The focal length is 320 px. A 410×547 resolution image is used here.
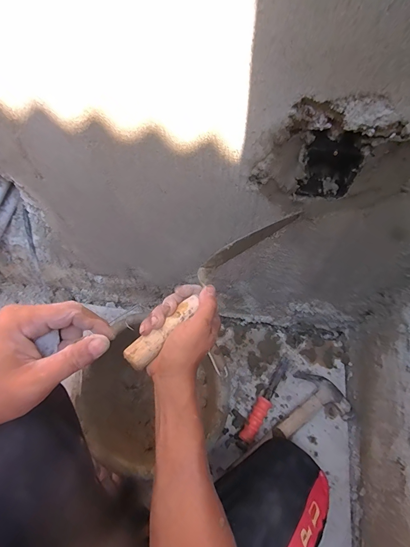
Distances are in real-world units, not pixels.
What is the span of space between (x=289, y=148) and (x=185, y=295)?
0.735ft

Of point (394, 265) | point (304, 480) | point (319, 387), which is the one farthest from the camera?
point (319, 387)

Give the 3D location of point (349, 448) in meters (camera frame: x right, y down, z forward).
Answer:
(0.285, 0.345, 0.630)

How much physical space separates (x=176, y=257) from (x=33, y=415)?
0.375 metres

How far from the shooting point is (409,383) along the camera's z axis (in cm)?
50.9

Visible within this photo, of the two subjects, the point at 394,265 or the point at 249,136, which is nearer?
the point at 249,136

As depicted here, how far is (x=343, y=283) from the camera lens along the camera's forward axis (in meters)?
0.584

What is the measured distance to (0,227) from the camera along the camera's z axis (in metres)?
0.656

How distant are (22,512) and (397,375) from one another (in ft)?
1.830

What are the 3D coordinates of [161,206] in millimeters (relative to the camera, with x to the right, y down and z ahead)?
(-68, -104, 501)

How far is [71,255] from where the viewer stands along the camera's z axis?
2.179 ft

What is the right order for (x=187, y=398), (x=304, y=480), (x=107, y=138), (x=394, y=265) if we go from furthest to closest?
(x=394, y=265)
(x=304, y=480)
(x=107, y=138)
(x=187, y=398)

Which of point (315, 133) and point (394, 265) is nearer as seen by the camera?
point (315, 133)

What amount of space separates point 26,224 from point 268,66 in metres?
0.581

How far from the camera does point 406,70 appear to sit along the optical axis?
0.983 feet

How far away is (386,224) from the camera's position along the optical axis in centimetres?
45.9

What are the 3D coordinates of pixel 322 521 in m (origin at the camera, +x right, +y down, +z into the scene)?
(0.181, 0.380, 0.489)

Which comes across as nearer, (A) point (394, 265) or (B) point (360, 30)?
(B) point (360, 30)

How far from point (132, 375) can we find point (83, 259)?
0.865 ft

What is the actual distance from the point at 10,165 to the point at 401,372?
70.5 cm

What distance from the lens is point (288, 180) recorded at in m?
0.423

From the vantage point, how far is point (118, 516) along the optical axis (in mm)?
451

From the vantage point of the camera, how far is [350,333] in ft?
2.366
